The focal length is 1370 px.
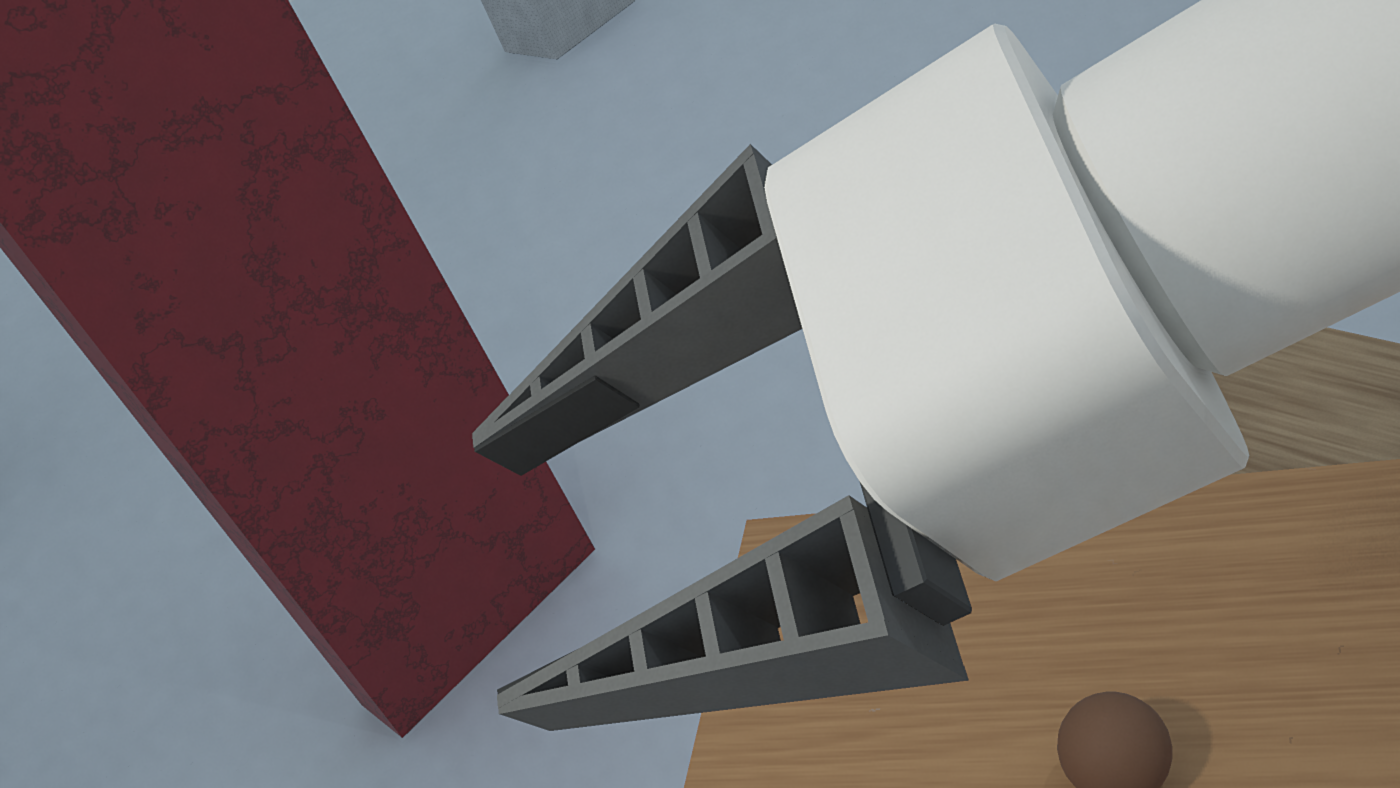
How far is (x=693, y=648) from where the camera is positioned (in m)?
0.24

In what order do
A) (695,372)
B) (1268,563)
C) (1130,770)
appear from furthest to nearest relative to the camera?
(1268,563) → (1130,770) → (695,372)

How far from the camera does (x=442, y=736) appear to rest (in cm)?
189.9

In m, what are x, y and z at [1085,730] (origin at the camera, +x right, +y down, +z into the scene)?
(0.136, 0.118, 0.482)

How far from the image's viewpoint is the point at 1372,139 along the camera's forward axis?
17.6 centimetres

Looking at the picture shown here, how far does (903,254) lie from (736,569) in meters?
0.06

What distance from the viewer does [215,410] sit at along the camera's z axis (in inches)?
63.01

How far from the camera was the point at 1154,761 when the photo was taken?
475 mm

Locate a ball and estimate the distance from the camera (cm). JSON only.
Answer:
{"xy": [1114, 743], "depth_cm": 47.5}

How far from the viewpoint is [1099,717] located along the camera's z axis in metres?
0.48

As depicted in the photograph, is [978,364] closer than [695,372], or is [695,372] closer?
[978,364]

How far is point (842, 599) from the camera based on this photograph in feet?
0.74

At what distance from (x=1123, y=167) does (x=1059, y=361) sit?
30 mm

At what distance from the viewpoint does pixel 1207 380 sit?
21.3cm

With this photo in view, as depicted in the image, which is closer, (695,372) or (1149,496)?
(1149,496)

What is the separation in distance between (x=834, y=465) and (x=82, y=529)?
1509 mm

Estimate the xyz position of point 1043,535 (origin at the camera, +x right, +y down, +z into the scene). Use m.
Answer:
(0.053, 0.022, 0.213)

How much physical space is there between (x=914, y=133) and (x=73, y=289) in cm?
143.1
